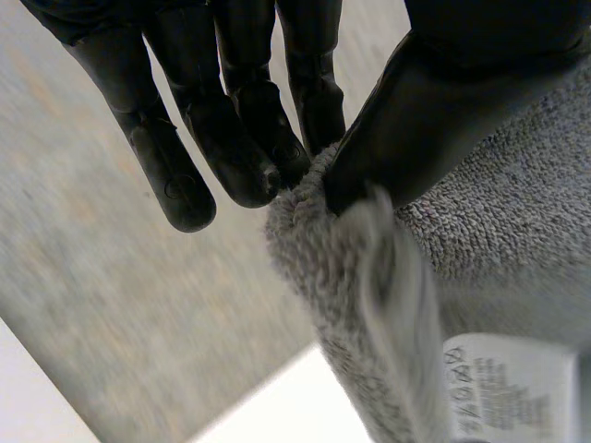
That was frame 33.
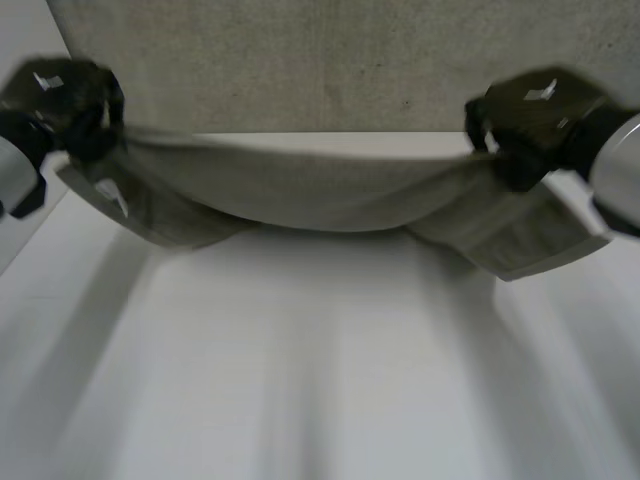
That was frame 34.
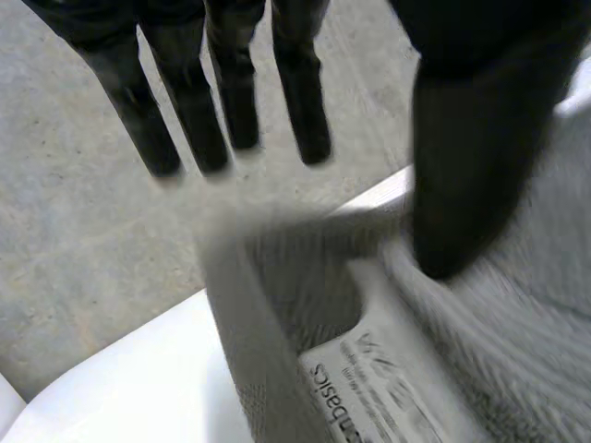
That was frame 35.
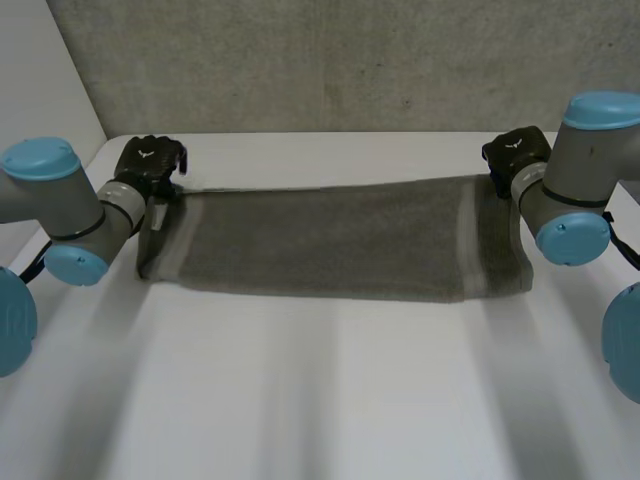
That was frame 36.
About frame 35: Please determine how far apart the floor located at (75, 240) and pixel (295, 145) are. about 0.297 m
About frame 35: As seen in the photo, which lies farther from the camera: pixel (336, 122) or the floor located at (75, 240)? pixel (336, 122)
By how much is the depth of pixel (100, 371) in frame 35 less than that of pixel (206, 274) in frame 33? 0.227 m
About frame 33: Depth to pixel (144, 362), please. about 0.579 m
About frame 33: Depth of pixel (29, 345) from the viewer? about 0.533 m
